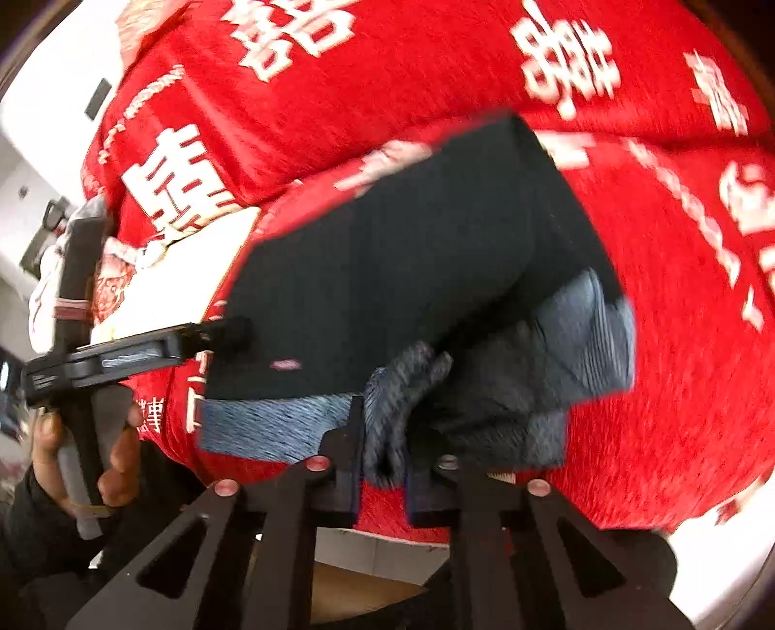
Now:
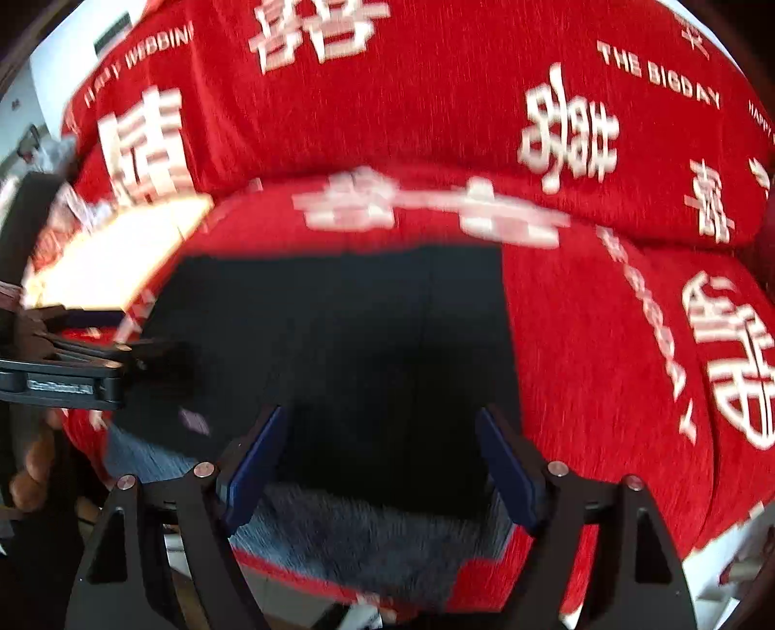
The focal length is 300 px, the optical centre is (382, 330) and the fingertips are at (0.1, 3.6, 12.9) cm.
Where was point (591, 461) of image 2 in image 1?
[667, 352]
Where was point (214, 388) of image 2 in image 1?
[291, 344]
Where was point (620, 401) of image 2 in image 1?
[681, 291]
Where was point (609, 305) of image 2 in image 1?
[649, 207]
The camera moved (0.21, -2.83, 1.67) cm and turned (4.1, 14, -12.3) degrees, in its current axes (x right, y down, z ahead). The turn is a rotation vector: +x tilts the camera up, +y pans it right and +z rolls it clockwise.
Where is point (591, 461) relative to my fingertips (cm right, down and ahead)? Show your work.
Same point in image 1: (667, 352)
Lens distortion: too large to triangulate
Estimated depth ≈ 15.8 cm
Right of the camera ≈ 14.8 cm
Down from the camera ≈ 9.3 cm
Offset = (right, down, depth) - fingertips = (14.8, 9.3, 15.8) - (0.1, 3.6, 12.9) = (14.7, 5.7, 2.9) cm
Between the fingers? no
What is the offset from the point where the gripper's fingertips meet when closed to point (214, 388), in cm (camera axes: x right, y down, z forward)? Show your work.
Same point in image 1: (291, 344)
Lens distortion: too large to triangulate
Estimated depth ≈ 15.9 cm
Right of the camera ≈ -10.2 cm
Down from the camera ≈ 3.5 cm
Offset = (right, down, depth) - fingertips = (-10.2, 3.5, 15.9) - (0.1, 3.6, 12.9) = (-10.3, -0.1, 3.0) cm
Between the fingers? no
